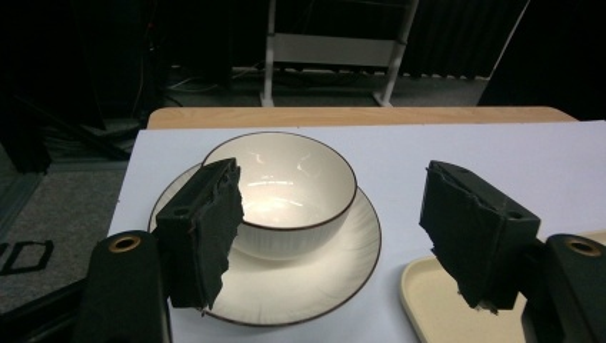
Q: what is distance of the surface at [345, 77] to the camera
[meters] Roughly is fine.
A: Depth: 2.20 m.
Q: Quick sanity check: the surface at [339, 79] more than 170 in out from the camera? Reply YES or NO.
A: NO
